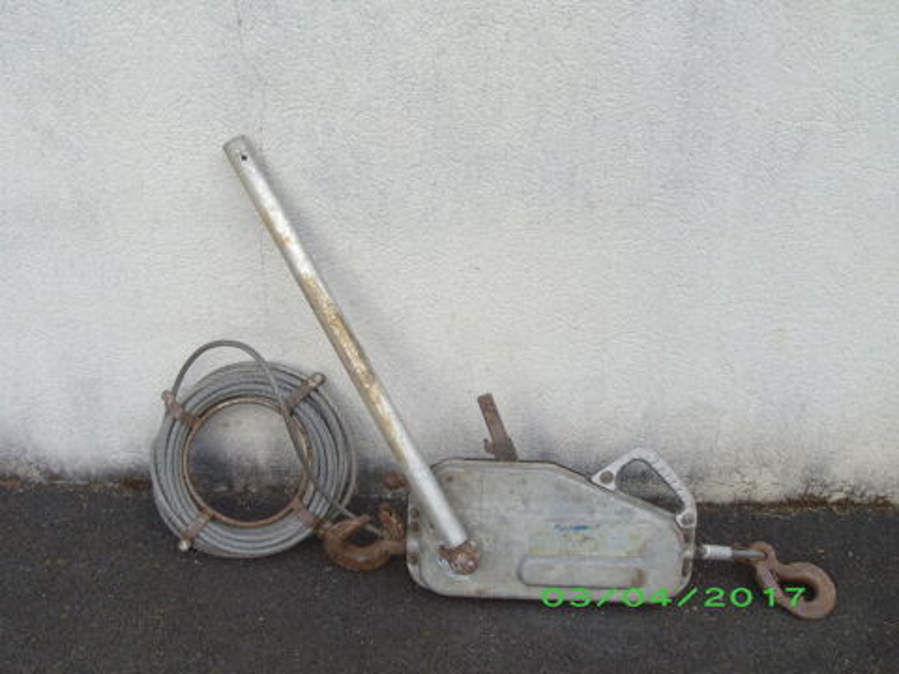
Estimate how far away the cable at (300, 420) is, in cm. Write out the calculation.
Opposite edges: (239, 340), (239, 558)
Physical size ≈ 35.1 cm
Apparent size = 558 - 340 = 218 px
Focal length ≈ 930 px
Distance from the camera = focal length · physical size / apparent size = 930 · 35.1 / 218 = 149.7 cm
